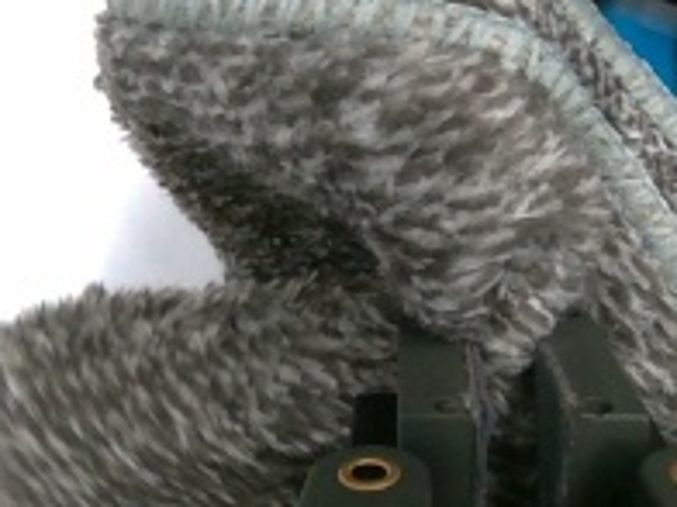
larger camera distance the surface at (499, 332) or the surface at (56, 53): the surface at (56, 53)
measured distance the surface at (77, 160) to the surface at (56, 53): 3 cm
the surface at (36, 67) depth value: 18 cm
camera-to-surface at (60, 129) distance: 18 cm
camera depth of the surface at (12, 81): 18 cm
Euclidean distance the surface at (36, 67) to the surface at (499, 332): 14 cm
